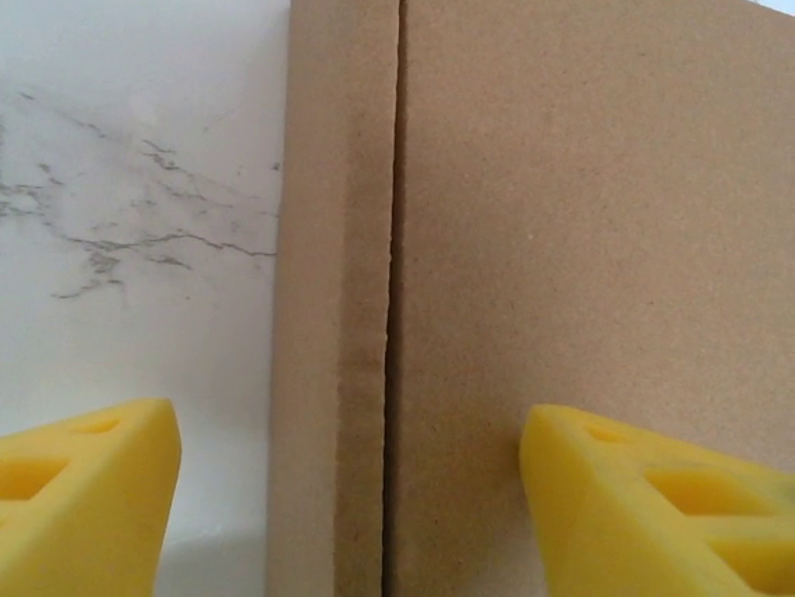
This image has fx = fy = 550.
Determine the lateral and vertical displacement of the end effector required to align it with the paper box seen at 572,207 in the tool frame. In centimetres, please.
4.1 centimetres right / 3.1 centimetres up.
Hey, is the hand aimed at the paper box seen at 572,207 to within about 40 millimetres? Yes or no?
No.
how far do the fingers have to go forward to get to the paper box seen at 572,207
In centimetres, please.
About 2.7 centimetres.
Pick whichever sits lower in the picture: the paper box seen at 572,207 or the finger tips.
The finger tips.
